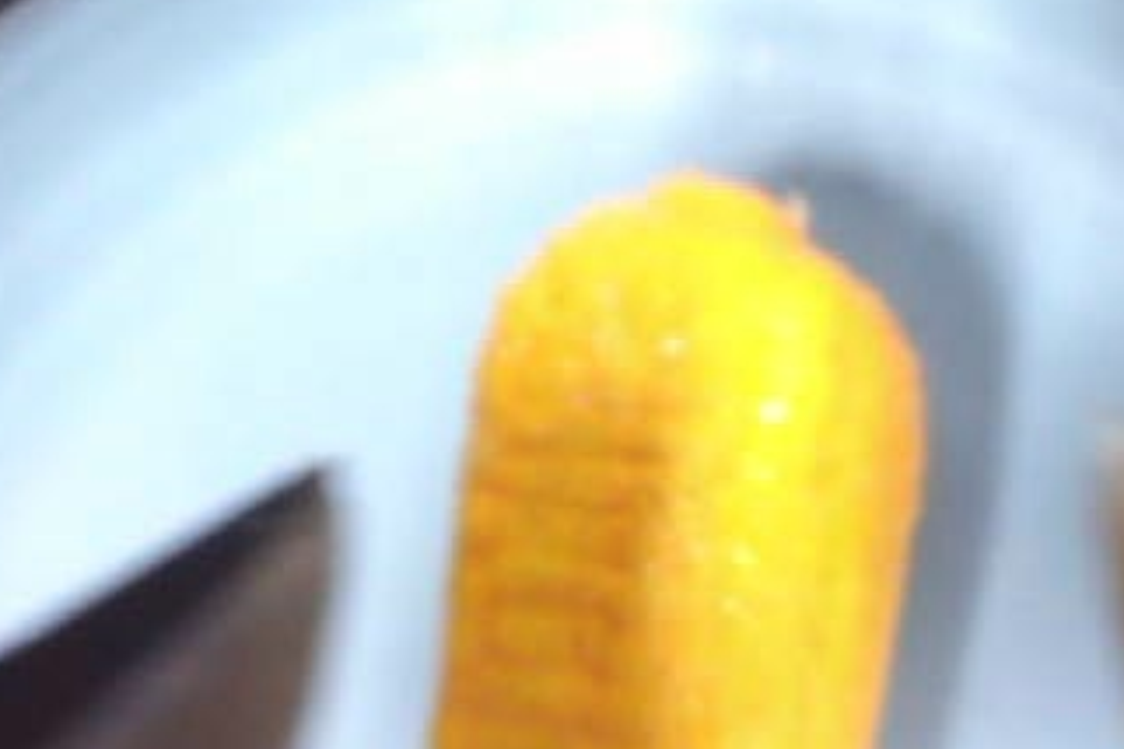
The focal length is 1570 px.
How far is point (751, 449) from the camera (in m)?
0.126
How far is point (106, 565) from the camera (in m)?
0.166
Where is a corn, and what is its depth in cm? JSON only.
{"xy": [674, 656], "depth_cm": 12.3}
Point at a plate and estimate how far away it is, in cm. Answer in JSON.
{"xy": [36, 274], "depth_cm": 16.5}
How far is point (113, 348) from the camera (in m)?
0.168
